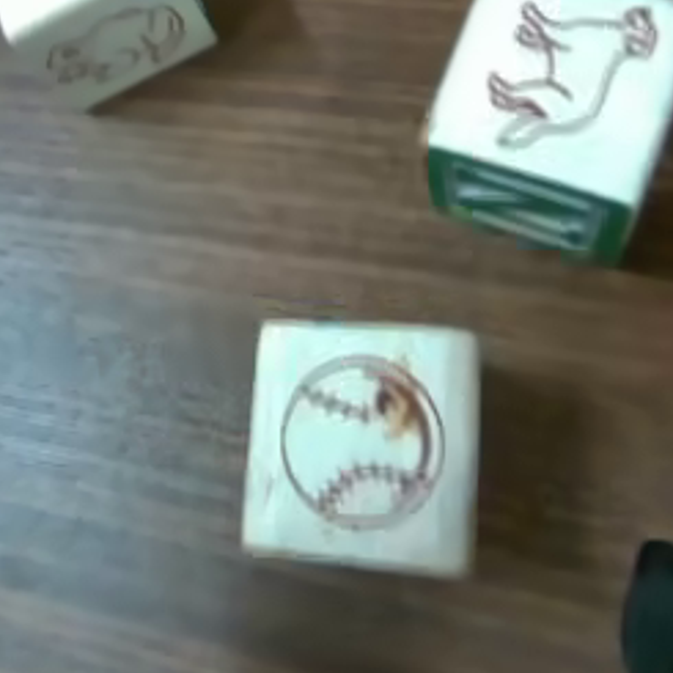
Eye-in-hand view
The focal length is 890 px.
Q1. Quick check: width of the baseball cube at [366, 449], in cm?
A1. The baseball cube at [366, 449] has a width of 3.0 cm.

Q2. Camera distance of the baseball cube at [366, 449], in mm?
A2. From the lens, the baseball cube at [366, 449] is about 114 mm away.

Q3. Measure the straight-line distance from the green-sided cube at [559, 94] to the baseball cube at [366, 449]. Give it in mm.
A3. From the green-sided cube at [559, 94] to the baseball cube at [366, 449] it is 54 mm.

